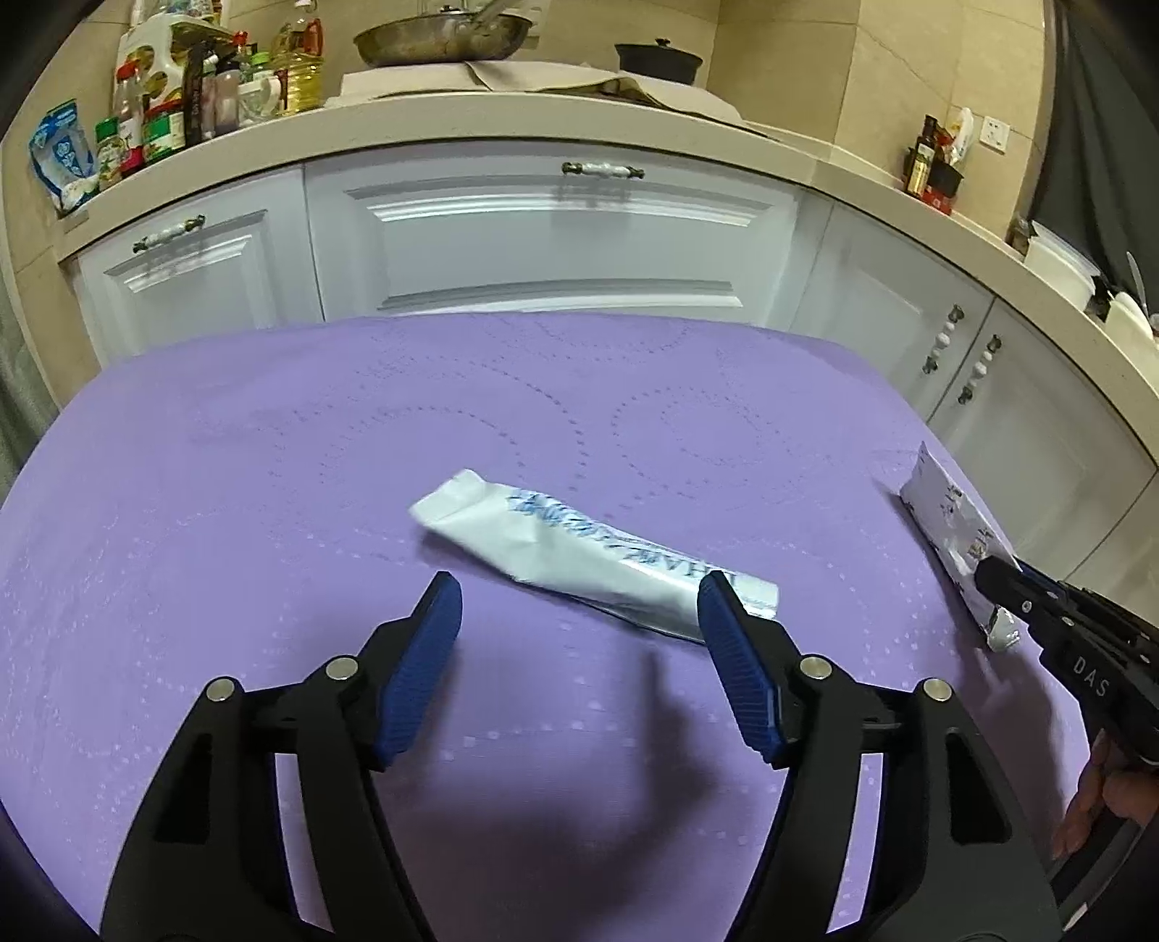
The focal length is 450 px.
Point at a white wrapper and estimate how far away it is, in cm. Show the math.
Pixel: (533, 538)
Opposite edges: (578, 598), (607, 525)
Span in pixels = sqrt((607 - 578)^2 + (598 - 525)^2) = 79 px
Actual span ≈ 2.8 cm
Depth = focal length * actual span / span in pixels = 450 * 2.8 / 79 = 15.9 cm
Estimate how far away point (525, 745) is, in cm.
12.5
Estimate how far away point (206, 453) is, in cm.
18.9
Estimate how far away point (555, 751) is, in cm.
12.4
